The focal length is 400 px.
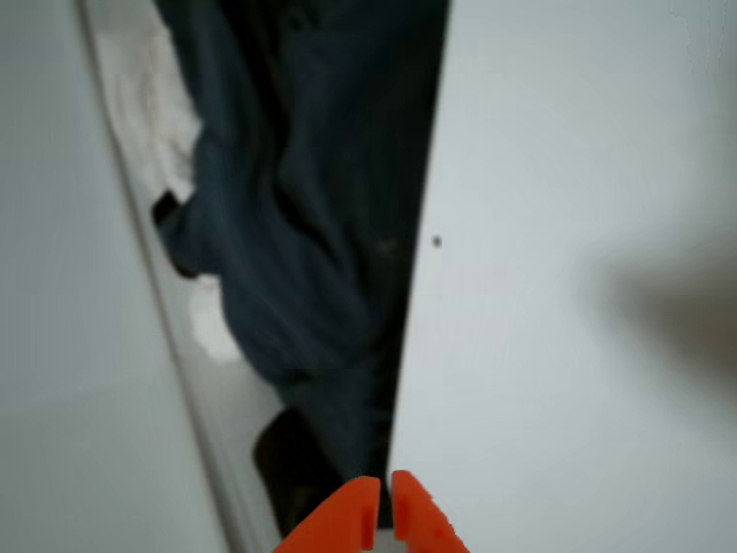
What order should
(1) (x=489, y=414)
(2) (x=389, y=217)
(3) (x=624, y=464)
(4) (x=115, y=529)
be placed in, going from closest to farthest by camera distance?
(3) (x=624, y=464) → (1) (x=489, y=414) → (2) (x=389, y=217) → (4) (x=115, y=529)

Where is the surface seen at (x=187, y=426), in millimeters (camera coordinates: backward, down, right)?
(-1029, 371, -459)

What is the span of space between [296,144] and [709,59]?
336mm

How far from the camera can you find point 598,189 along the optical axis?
0.168 meters

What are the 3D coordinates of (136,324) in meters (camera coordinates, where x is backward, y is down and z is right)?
(-1.104, 0.116, -0.632)

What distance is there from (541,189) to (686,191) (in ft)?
0.194

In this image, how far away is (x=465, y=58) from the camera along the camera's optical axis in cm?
21.1

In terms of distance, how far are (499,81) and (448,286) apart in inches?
4.83

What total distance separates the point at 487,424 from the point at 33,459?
1117 millimetres

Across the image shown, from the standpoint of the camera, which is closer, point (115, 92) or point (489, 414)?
point (489, 414)

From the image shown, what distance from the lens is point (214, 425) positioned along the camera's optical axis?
97.8 centimetres

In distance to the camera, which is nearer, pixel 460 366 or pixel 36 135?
pixel 460 366

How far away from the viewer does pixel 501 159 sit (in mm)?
207

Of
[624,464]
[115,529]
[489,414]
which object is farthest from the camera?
[115,529]

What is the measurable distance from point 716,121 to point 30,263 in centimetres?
133.4

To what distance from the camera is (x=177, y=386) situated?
1066 mm

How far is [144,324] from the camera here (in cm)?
110.6

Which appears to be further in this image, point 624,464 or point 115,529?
point 115,529

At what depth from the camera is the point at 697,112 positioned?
0.437ft

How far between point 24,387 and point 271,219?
0.931m

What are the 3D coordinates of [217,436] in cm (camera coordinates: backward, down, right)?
(-96.9, 37.2, -36.0)

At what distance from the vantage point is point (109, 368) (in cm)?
104.8

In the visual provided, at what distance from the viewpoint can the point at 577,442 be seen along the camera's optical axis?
206 millimetres
